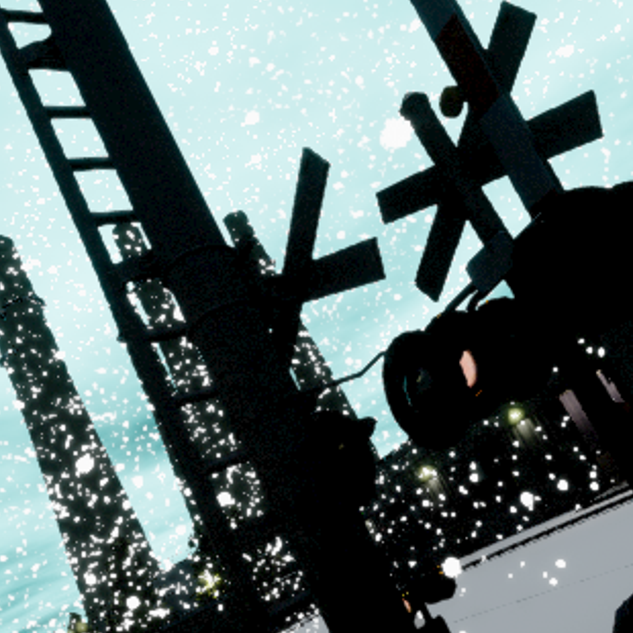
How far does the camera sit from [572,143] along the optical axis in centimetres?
375

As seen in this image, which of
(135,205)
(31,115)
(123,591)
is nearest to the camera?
(135,205)

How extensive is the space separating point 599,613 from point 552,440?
22.3 m

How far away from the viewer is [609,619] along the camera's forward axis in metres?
9.54

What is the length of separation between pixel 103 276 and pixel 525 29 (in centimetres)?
303

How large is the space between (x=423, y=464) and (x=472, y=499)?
433 cm

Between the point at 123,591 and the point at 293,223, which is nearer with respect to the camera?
the point at 293,223

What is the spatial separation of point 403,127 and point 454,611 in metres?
22.2

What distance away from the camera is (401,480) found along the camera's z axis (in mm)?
42487

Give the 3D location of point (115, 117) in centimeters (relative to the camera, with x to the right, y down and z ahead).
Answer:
(-125, -123, 442)

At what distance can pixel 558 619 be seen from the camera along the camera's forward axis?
11.2 m

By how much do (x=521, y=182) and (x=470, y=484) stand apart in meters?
35.5

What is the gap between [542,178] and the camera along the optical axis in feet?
12.4

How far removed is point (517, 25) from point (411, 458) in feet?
128

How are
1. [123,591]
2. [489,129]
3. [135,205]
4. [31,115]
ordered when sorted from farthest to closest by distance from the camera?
1. [123,591]
2. [31,115]
3. [135,205]
4. [489,129]

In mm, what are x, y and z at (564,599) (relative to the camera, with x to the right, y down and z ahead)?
(5137, 5862, 12587)

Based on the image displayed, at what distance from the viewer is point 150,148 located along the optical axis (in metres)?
4.32

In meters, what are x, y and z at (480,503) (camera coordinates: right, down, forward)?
(8.91, 10.14, 33.71)

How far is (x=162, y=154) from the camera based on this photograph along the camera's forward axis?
4.32 meters

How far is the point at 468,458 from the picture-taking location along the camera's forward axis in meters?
36.5

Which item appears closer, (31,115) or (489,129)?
(489,129)

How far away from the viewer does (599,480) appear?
1159 inches

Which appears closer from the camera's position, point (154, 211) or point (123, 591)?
point (154, 211)
